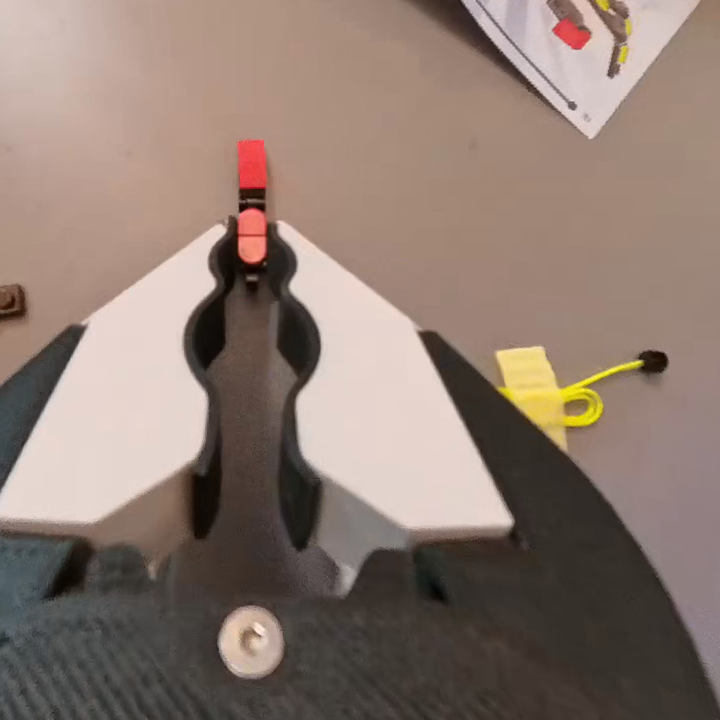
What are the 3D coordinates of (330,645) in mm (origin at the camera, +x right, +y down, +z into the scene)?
(-4, 26, 55)

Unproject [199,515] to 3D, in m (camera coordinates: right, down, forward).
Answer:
(-0.023, 0.021, 0.076)

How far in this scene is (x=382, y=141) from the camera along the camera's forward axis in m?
0.164

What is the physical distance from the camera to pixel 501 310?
17.3cm

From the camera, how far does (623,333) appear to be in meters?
0.184

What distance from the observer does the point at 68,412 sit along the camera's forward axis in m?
0.073

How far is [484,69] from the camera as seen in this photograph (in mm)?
176

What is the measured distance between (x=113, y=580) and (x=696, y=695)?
0.057 m

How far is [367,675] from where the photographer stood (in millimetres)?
54

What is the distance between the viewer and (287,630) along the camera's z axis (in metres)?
0.055

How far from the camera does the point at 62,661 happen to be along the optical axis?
49mm

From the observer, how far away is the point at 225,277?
4.58 inches

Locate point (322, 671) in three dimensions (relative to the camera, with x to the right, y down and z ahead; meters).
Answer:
(-0.004, 0.027, 0.053)

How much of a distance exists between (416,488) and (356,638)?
0.072ft
